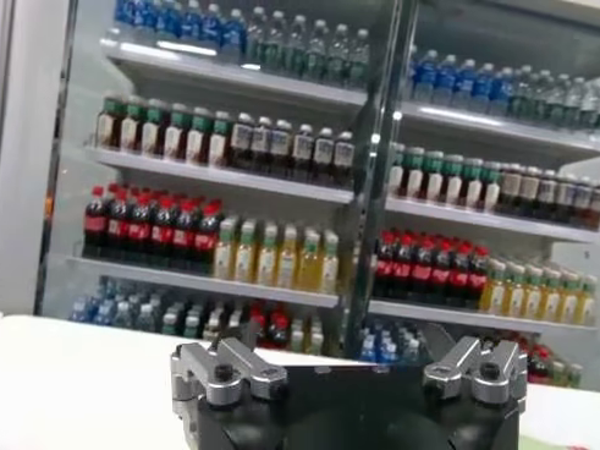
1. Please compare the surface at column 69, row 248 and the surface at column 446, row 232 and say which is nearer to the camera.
Should be the surface at column 69, row 248.
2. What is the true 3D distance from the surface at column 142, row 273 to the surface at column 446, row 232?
~3.9 feet
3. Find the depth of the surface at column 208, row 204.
Approximately 4.7 feet.
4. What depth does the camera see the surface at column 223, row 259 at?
About 4.5 feet.
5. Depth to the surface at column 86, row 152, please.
Around 4.4 feet.
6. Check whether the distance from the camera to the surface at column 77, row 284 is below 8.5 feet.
Yes
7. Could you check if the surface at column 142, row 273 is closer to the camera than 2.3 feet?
No
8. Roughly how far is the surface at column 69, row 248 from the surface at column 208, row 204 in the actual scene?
The distance is about 1.5 feet.
